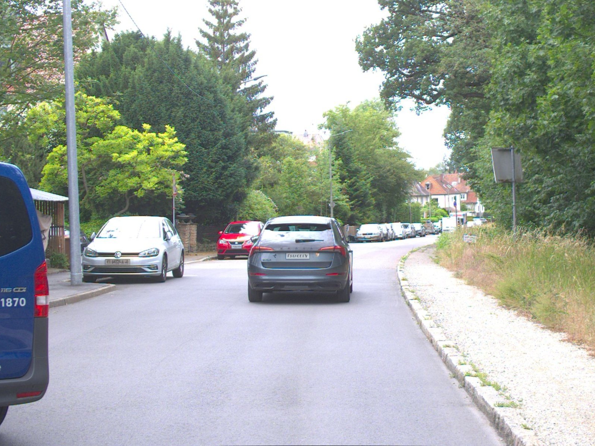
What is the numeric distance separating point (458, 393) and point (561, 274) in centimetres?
711

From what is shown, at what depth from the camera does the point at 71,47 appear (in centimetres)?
2658

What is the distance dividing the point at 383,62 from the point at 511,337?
58.5m

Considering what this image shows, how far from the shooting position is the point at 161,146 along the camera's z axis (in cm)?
5059

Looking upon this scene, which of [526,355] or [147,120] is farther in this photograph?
[147,120]

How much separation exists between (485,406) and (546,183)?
25322 mm

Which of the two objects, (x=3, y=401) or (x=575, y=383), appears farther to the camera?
(x=575, y=383)

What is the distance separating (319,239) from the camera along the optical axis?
20.6m

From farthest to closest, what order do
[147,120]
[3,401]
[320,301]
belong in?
[147,120]
[320,301]
[3,401]

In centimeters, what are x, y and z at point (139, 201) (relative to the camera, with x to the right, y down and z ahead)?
(-574, -77, 4640)

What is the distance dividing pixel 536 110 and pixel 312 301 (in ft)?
31.6

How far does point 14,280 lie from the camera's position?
7.57 m

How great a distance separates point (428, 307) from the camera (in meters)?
19.0

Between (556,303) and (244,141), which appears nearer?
(556,303)

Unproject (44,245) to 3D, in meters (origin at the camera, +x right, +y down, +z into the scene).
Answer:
(-1.52, 0.13, 7.69)

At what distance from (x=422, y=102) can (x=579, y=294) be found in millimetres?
56665

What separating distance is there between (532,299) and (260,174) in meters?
42.8

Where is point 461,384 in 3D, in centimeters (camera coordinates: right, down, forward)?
(148, 145, 1148)

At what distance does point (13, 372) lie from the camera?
7558 mm

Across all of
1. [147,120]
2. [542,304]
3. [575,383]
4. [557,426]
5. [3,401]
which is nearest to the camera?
[3,401]

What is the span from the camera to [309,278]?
2048 cm

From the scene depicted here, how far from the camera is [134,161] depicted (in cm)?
4396

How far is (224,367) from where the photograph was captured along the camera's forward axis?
12694 mm
